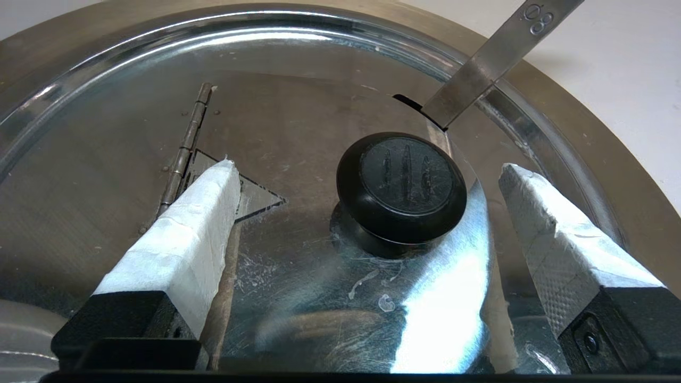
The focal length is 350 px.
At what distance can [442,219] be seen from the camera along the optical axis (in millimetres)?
115

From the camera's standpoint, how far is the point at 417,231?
0.114 meters

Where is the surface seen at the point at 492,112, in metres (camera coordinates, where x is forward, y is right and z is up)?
(0.185, 0.081, 0.045)

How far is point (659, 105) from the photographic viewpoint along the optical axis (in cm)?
20.0

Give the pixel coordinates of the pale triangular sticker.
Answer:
(258, 198)

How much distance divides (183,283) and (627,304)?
0.098 meters

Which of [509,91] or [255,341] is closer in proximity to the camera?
[255,341]

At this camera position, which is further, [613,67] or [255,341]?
[613,67]

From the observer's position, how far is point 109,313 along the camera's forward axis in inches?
2.71

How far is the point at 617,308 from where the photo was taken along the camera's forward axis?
7.1 cm

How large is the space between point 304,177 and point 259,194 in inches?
0.84

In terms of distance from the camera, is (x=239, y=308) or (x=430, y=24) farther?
(x=430, y=24)

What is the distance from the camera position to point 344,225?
14.3 cm

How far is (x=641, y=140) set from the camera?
18.6 cm

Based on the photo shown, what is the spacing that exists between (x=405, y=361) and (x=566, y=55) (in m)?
0.216

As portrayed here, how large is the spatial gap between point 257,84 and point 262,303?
0.107m

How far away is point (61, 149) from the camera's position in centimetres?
13.8

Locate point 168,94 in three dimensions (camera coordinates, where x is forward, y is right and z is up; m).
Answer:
(0.161, -0.081, 0.048)

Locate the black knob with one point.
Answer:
[401, 185]
